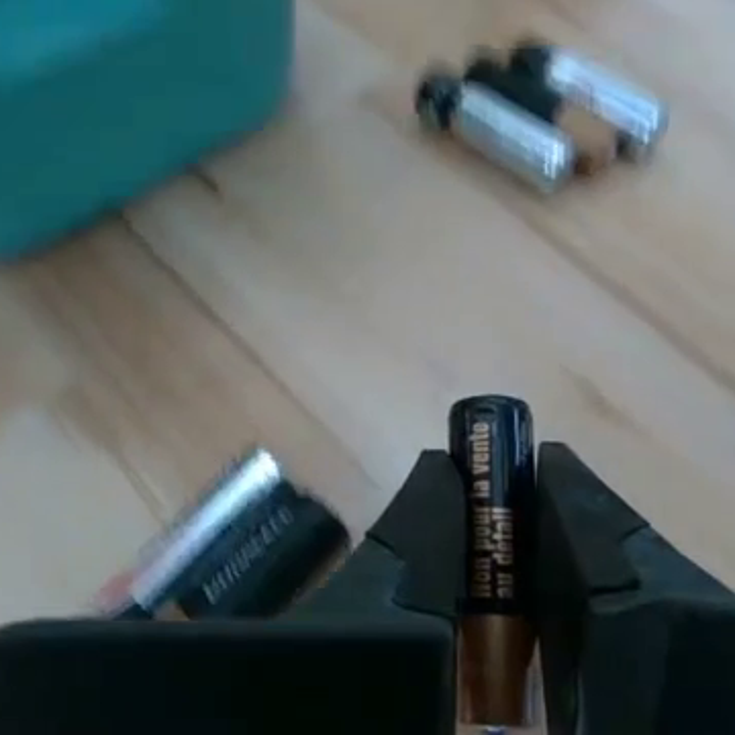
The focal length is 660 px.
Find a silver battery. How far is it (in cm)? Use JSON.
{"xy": [252, 478], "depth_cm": 13.2}
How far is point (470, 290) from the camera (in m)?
0.167
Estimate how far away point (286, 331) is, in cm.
16.2
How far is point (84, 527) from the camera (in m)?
0.140
